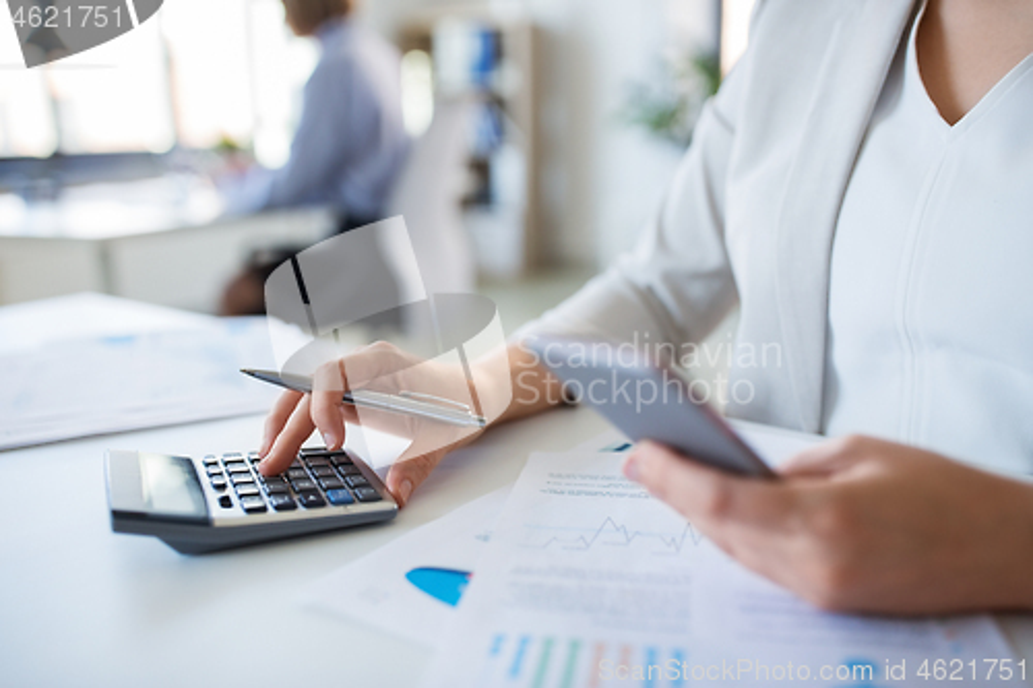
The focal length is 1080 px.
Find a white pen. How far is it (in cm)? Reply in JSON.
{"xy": [385, 399], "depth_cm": 60.4}
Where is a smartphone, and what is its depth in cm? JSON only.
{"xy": [647, 401], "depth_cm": 43.8}
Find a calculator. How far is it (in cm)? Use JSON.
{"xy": [240, 496], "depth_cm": 56.8}
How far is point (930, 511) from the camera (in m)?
0.449
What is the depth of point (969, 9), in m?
0.700
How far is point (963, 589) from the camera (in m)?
0.465
